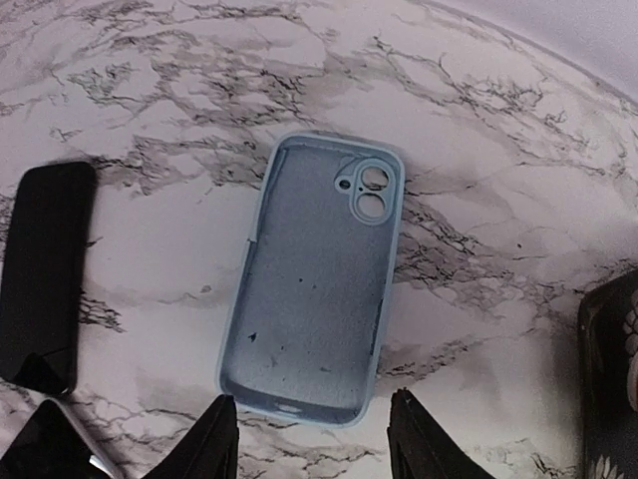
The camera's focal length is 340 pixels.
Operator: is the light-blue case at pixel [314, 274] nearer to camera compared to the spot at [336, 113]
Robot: Yep
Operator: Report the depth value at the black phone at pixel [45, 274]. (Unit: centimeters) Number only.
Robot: 16.6
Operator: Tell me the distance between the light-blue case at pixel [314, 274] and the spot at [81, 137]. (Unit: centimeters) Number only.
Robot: 19.2
